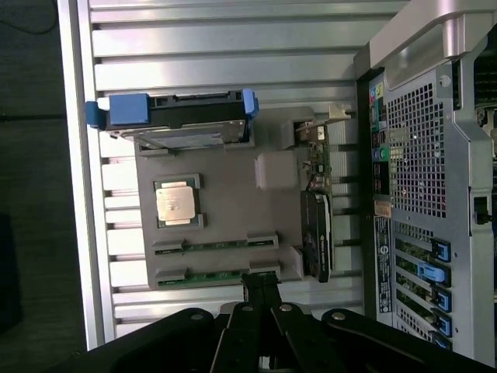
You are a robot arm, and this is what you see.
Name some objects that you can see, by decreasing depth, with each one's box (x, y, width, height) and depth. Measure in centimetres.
- green circuit board: [158, 270, 90, 17]; 35.9 cm
- green circuit board: [155, 240, 119, 15]; 35.7 cm
- CPU processor: [154, 175, 49, 53]; 35.1 cm
- green circuit board: [304, 125, 28, 73]; 30.4 cm
- black graphics card: [301, 190, 31, 93]; 30.2 cm

